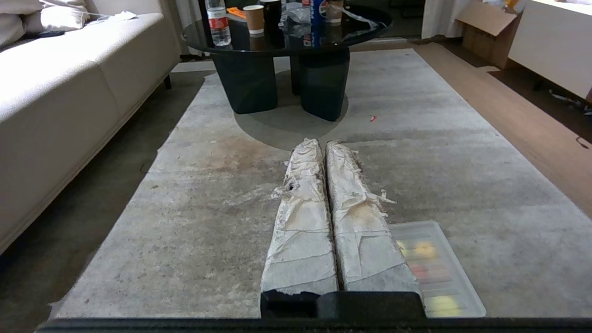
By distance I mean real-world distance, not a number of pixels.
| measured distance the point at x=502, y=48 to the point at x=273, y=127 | 1.53 m |
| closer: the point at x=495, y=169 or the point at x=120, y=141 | the point at x=495, y=169 |
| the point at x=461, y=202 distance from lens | 1.01 m |
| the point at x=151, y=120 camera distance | 1.61 m |
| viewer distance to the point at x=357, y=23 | 1.26 m |
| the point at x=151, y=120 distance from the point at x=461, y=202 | 1.52 m |
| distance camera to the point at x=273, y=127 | 1.48 m |
